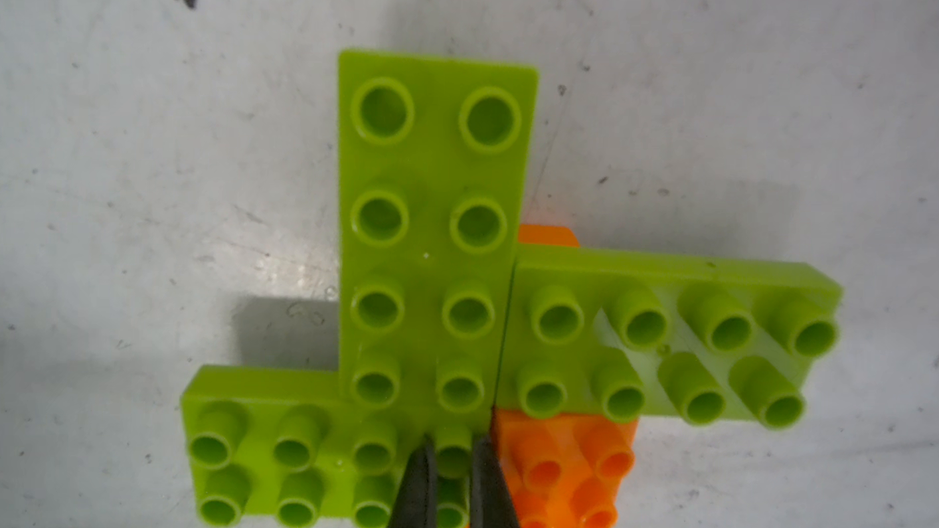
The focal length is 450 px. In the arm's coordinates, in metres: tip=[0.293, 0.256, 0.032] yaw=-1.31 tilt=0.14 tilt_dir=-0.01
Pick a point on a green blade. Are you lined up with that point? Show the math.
Green blade: pixel (275, 460)
Where the gripper would land: (460, 472)
Offset right in the image ≈ -0.038 m
Offset up in the image ≈ 0.006 m
Image right, in the arm's axes = (cos(yaw), sin(yaw)) = (cos(-1.31), sin(-1.31)) = (0.258, -0.966)
Image up, in the arm's axes = (-sin(yaw), cos(yaw)) = (0.966, 0.258)
Move = offset right · image right + offset up · image up = -0.038 · (0.258, -0.966) + 0.006 · (0.966, 0.258) = (-0.004, 0.038) m
Goal = tip + move = (0.293, 0.256) + (-0.004, 0.038) = (0.289, 0.294) m
Distance to move = √((-0.004)² + 0.038²) = 0.038 m
Lined up (within 0.02 m)? 0.038 ≥ 0.02, so no
